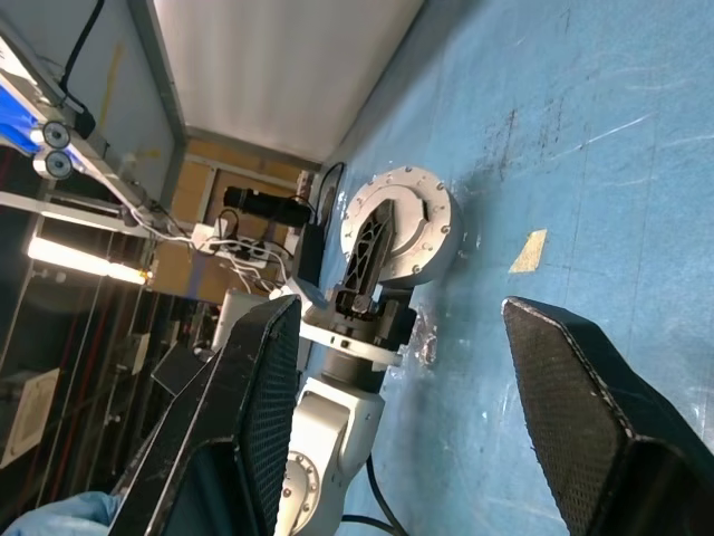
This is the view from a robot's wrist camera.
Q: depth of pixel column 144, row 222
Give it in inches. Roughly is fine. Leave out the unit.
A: 36
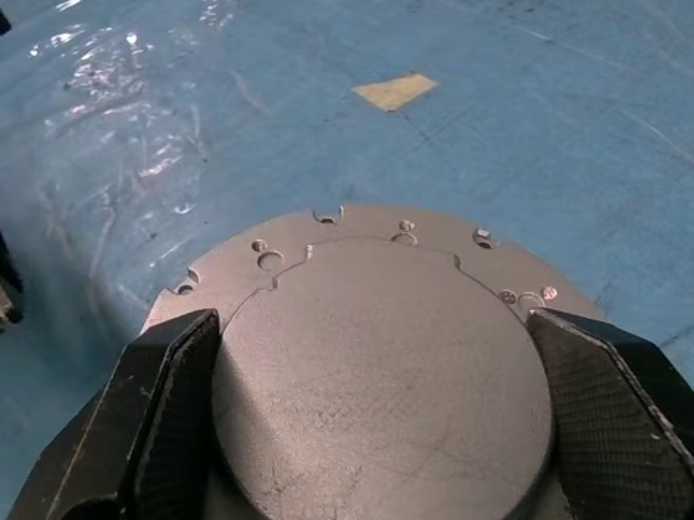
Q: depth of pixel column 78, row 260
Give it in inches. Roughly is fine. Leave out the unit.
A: 9
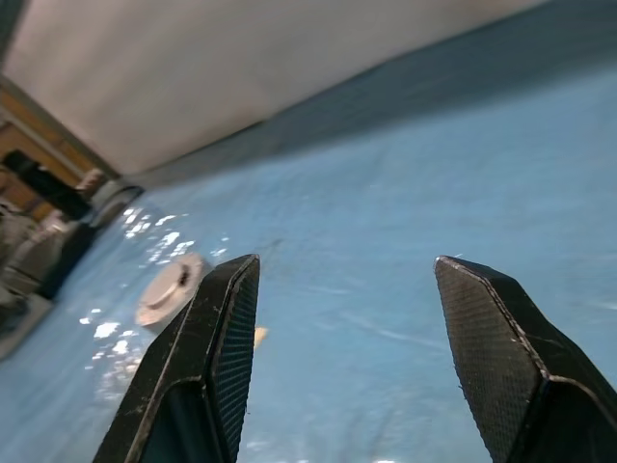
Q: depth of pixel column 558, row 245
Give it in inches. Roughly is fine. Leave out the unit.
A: 9
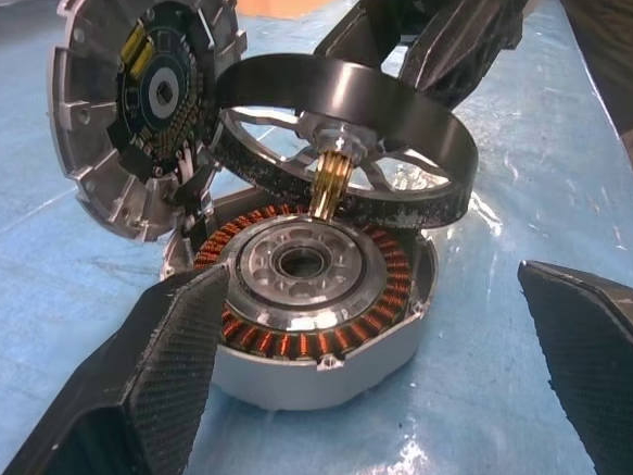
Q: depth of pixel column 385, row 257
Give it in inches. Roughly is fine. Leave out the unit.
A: 6
